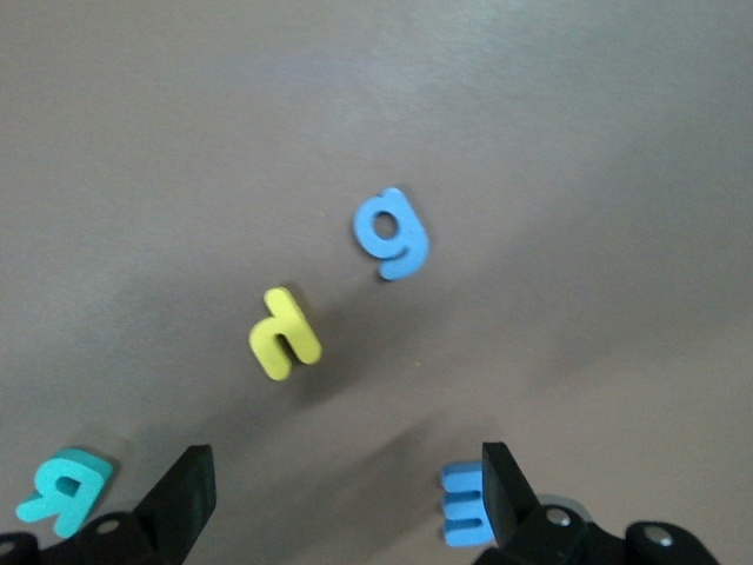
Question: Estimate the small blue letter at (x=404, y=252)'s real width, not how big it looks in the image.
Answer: 0.024m.

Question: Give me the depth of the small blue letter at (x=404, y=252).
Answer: 0.181m.

